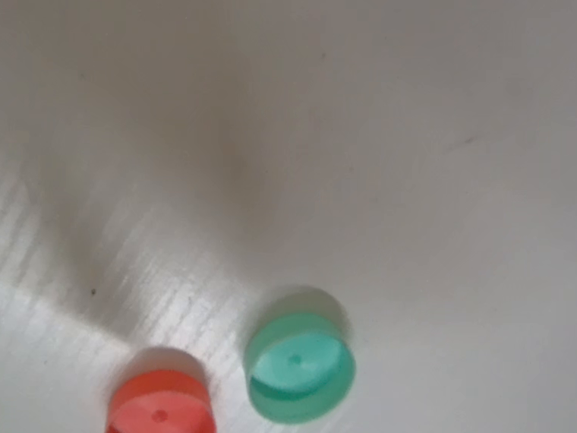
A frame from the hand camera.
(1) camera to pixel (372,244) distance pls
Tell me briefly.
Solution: Approximately 12.1 centimetres.
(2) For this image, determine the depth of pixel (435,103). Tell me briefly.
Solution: Somewhere near 11.1 centimetres.
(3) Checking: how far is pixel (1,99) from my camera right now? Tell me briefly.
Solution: Somewhere near 8.6 centimetres.
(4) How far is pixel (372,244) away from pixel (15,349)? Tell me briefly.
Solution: About 8.4 centimetres apart.
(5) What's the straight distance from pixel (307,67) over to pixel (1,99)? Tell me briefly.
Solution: Estimated: 5.7 centimetres.
